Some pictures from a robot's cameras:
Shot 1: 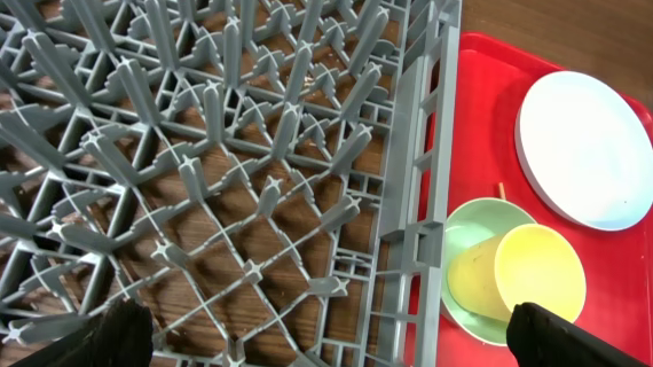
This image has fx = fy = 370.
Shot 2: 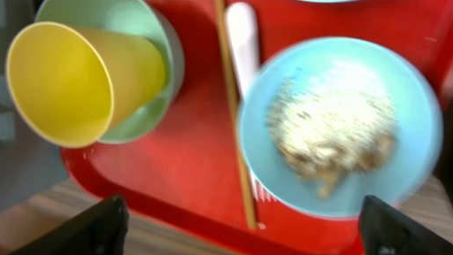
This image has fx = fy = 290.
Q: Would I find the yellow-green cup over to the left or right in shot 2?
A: left
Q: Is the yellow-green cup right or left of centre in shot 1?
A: right
